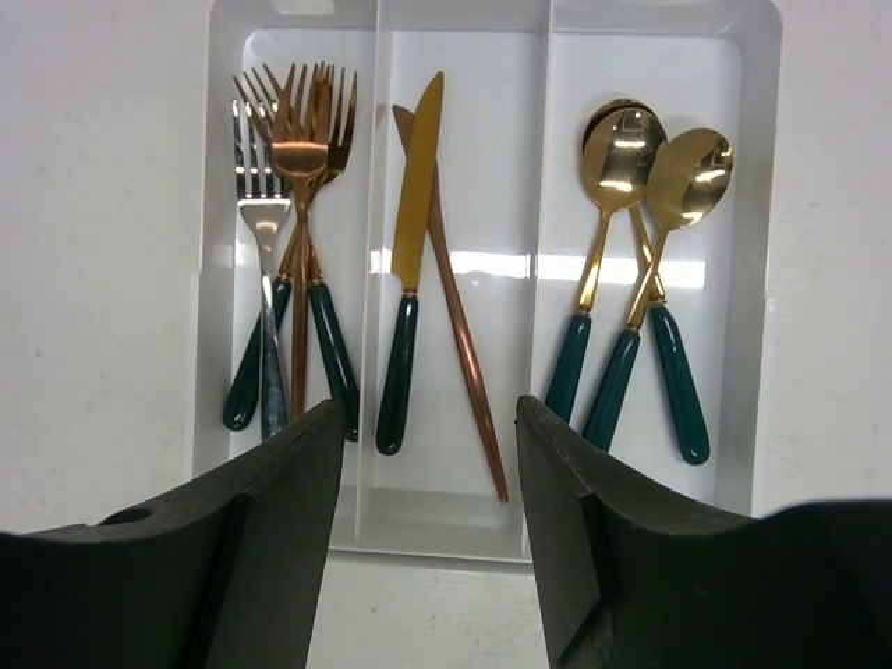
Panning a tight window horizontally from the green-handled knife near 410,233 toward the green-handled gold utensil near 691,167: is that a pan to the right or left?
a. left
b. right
b. right
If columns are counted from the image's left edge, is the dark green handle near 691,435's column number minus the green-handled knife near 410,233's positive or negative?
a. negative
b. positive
b. positive
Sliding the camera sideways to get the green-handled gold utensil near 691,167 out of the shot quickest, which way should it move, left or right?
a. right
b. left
b. left
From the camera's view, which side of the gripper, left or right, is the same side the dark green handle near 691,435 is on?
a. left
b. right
b. right
